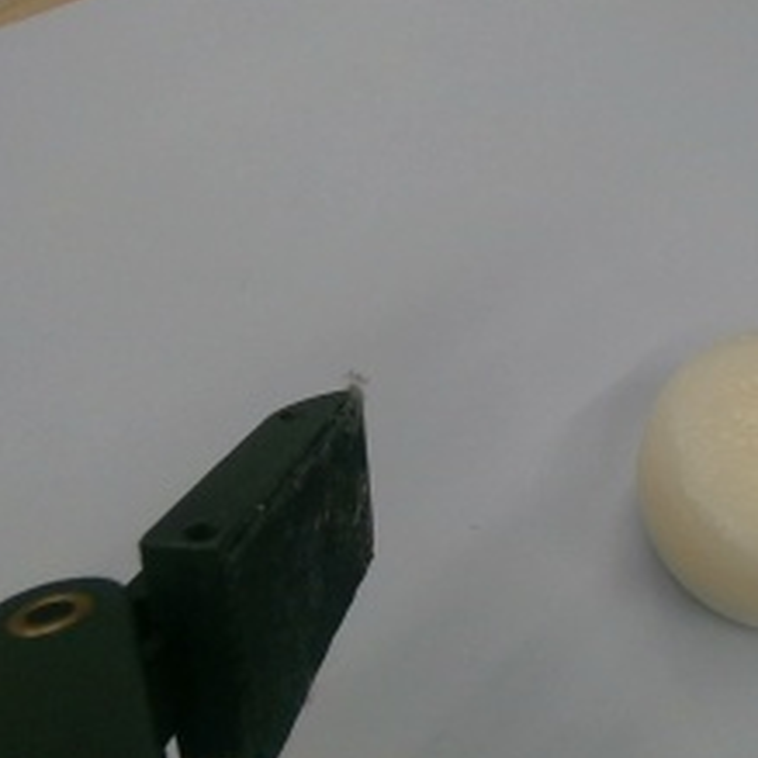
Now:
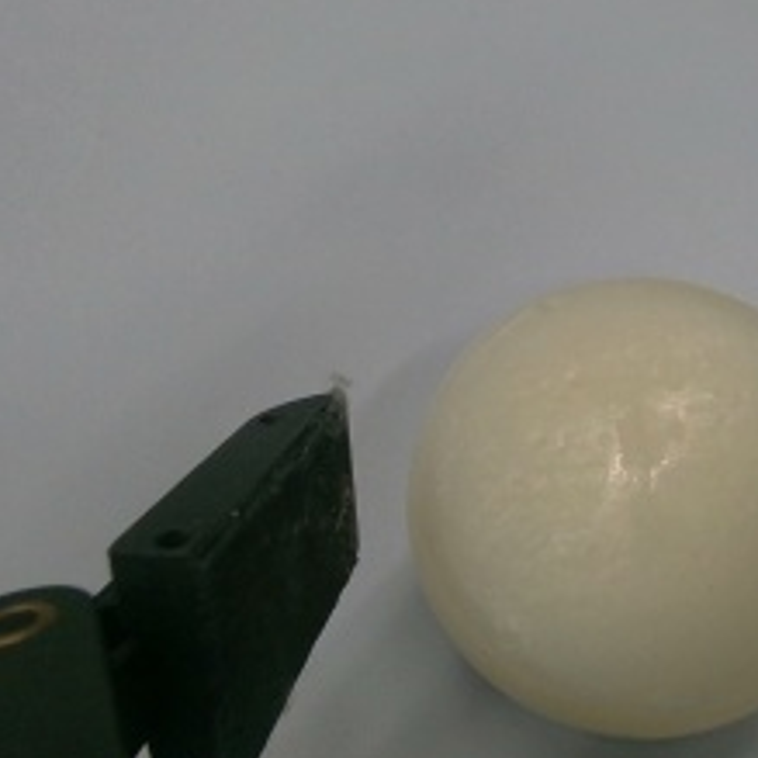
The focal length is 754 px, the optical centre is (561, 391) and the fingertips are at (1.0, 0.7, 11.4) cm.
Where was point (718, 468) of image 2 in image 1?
out of view
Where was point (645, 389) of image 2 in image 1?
out of view
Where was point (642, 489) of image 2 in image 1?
out of view
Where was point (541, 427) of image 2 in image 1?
[741, 410]
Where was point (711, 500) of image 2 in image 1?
out of view
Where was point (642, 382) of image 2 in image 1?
out of view
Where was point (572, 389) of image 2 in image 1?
out of view
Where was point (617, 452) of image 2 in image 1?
out of view
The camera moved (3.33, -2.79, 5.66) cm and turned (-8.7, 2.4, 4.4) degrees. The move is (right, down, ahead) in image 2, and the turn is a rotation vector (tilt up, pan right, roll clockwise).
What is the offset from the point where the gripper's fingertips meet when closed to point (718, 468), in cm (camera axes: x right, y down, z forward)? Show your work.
Match in image 1: out of view, so can't triangulate
Estimated depth ~ 10.1 cm
Right of the camera = (x - centre x) * depth / focal length = (718 - 561) * 10.1 / 754 = 2.1 cm
Down from the camera = (y - centre y) * depth / focal length = (468 - 391) * 10.1 / 754 = 1.0 cm
Offset = (right, down, depth) - fingertips = (2.1, 1.0, 10.1) - (1.0, 0.7, 11.4) = (1.1, 0.3, -1.3) cm
If I closed now, would that point be between the fingertips? yes
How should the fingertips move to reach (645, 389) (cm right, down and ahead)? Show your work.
Match in image 1: out of view, so can't triangulate
Estimated depth ~ 10.6 cm
Right of the camera = (x - centre x) * depth / focal length = (645 - 561) * 10.6 / 754 = 1.2 cm
Down from the camera = (y - centre y) * depth / focal length = (389 - 391) * 10.6 / 754 = 0.0 cm
Offset = (right, down, depth) - fingertips = (1.2, 0.0, 10.6) - (1.0, 0.7, 11.4) = (0.2, -0.7, -0.8) cm
If I closed now, would that point be between the fingertips? yes
